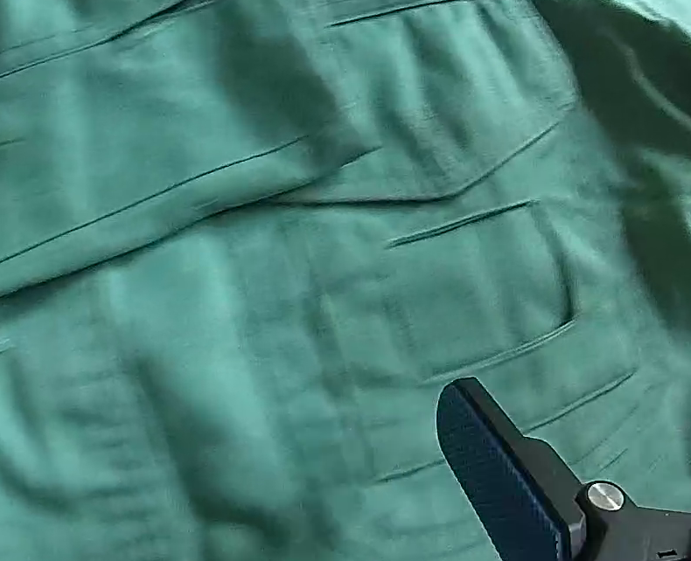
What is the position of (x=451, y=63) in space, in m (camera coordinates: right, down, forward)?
(0.043, -0.080, 0.192)

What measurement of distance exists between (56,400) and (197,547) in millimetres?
62

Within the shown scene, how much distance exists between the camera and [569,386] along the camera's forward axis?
18.5 centimetres

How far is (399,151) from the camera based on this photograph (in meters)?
0.184

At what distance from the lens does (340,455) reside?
0.524ft

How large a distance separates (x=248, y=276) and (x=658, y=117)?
0.193 m

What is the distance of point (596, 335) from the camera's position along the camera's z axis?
19.4cm

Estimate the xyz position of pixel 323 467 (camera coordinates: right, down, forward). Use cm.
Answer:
(-0.5, 5.7, 15.7)

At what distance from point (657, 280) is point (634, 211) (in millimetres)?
30

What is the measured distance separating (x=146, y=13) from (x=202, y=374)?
0.122m

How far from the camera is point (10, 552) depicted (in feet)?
0.416

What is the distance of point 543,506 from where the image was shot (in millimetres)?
76

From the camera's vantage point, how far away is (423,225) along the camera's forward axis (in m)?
0.186

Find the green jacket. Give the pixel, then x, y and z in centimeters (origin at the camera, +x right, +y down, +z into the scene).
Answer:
[208,170], at (-4.3, -3.5, 16.5)

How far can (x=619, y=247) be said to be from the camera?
0.204 meters
